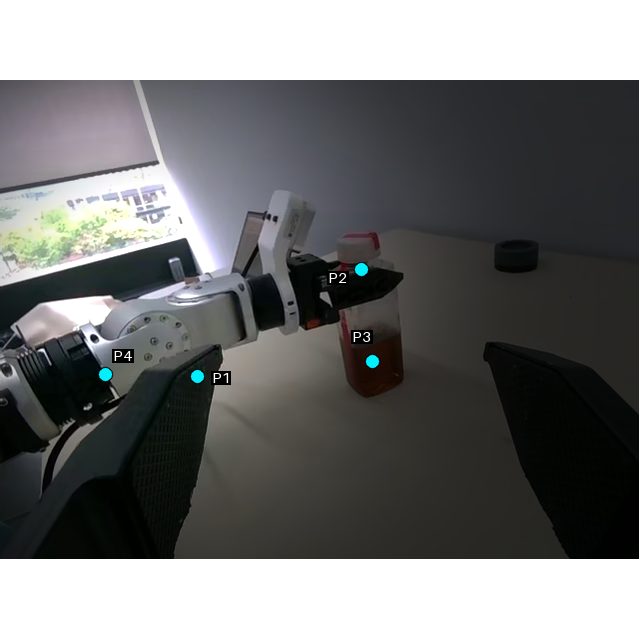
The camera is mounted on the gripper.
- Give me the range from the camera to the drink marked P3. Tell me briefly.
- Roughly 38.0 cm.
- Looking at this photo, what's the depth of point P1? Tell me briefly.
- The depth is 8.4 cm.
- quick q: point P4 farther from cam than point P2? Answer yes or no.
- No
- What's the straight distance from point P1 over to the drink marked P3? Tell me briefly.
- Around 30.8 cm, point to point.
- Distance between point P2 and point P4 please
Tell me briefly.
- Best guess: 21.4 cm.
